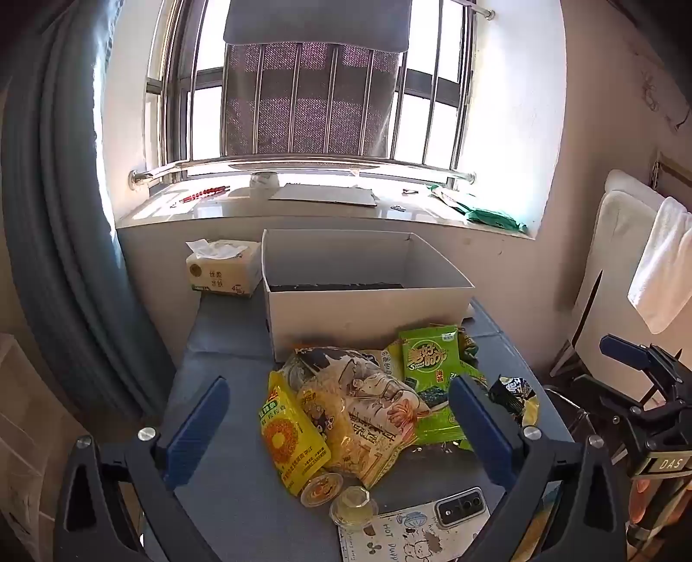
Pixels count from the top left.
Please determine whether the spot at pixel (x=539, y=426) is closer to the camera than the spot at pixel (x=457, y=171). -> yes
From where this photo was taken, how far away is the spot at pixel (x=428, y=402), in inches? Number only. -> 10.8
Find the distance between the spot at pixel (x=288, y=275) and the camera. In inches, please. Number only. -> 20.0
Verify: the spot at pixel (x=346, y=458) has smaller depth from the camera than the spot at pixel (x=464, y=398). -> no
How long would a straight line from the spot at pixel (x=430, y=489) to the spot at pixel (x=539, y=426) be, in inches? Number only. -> 8.2
